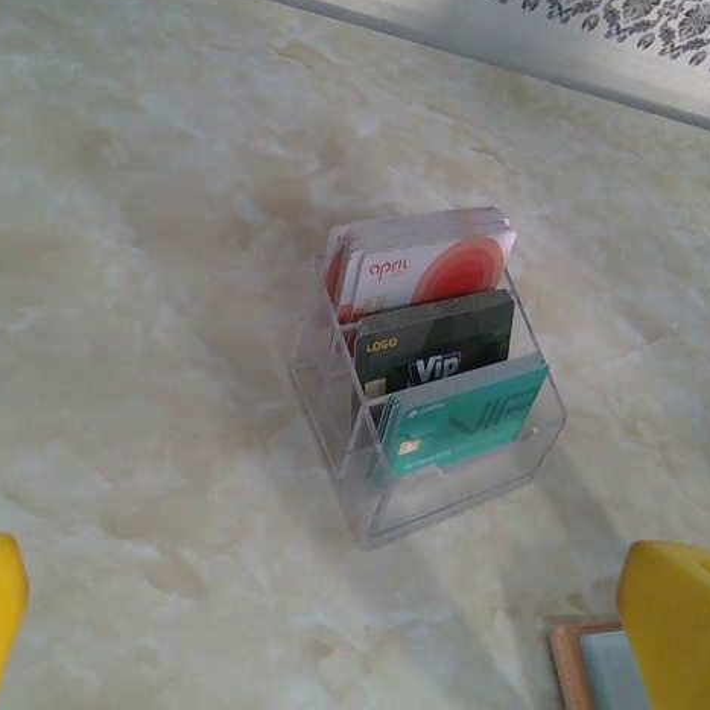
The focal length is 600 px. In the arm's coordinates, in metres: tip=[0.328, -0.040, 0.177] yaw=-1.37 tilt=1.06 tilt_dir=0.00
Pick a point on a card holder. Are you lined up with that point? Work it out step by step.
Card holder: pixel (385, 505)
Going straight down, the gripper lands at: (177, 659)
Offset right in the picture: about 0.072 m
Offset up in the picture: about 0.057 m
Picture right, in the arm's axes = (cos(yaw), sin(yaw)) = (cos(-1.37), sin(-1.37)) = (0.199, -0.980)
Picture up, in the arm's axes = (-sin(yaw), cos(yaw)) = (0.980, 0.199)
Move = offset right * picture right + offset up * picture up = 0.072 * (0.199, -0.980) + 0.057 * (0.980, 0.199) = (0.070, -0.059) m
Target = tip + move = (0.328, -0.040) + (0.070, -0.059) = (0.398, -0.099) m
Distance to move = sqrt(0.070^2 + (-0.059)^2) = 0.092 m
Lined up (within 0.02 m)? 0.092 >= 0.02, so no
